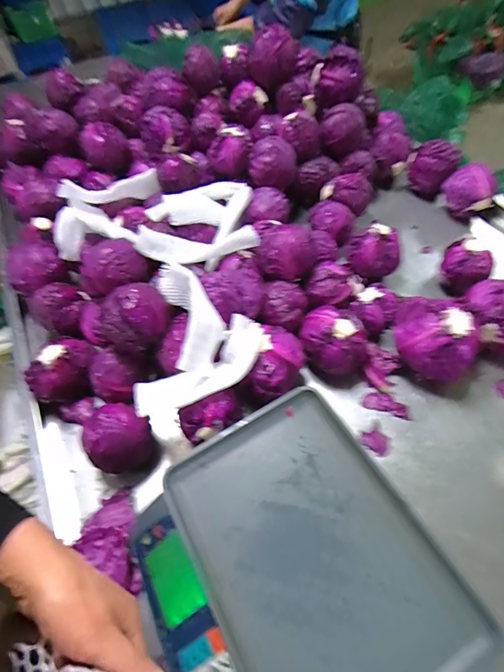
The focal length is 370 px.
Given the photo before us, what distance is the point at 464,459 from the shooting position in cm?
57.2

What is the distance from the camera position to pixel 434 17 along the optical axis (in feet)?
6.791

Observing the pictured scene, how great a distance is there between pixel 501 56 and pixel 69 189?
95.54 inches

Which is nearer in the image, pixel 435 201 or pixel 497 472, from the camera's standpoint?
pixel 497 472

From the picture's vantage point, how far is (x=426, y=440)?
1.947 feet

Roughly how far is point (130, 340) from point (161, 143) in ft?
1.842

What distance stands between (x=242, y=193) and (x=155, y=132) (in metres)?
0.267

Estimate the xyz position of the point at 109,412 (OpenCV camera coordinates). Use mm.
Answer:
(-214, 115, 551)

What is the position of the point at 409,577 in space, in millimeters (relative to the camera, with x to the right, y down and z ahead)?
(164, 251, 382)

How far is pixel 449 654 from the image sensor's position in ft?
1.155

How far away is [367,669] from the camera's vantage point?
13.85 inches

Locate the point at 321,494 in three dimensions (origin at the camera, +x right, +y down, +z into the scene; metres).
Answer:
(0.085, 0.194, 0.450)

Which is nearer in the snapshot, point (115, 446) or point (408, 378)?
point (115, 446)

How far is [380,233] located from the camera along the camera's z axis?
718mm

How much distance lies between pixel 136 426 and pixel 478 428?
0.545 m

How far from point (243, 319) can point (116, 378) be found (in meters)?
0.235

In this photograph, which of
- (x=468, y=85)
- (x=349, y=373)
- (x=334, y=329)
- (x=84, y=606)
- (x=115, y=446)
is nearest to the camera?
(x=84, y=606)

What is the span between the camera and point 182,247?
69.3 cm

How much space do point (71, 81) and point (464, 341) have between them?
3.509ft

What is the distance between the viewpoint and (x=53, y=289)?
69.6 cm

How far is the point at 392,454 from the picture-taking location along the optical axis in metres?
0.588

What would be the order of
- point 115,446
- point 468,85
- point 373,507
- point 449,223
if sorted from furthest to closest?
point 468,85 > point 449,223 > point 115,446 > point 373,507
